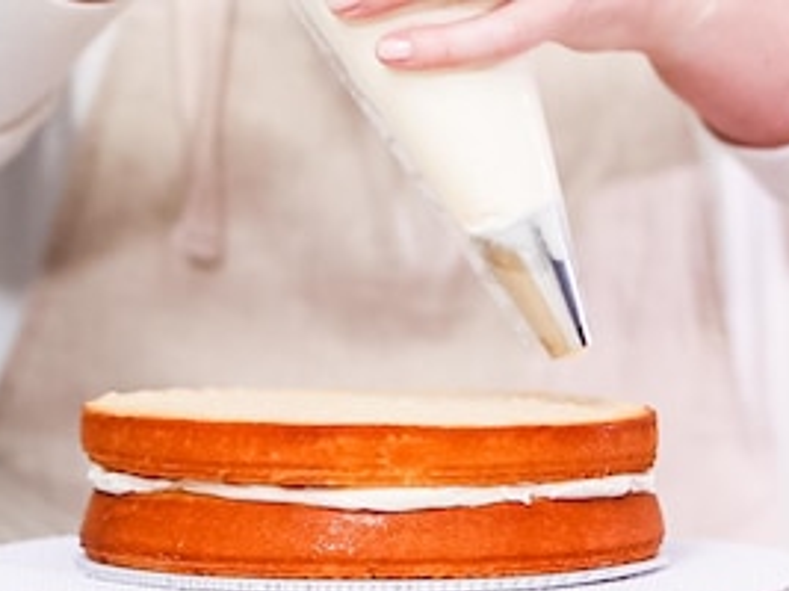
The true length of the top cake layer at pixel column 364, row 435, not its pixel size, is 0.20 m.
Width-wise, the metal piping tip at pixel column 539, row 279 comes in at 0.03 m.
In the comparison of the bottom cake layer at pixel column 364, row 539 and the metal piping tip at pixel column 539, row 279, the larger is the bottom cake layer.
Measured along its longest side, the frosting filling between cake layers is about 0.19 m.
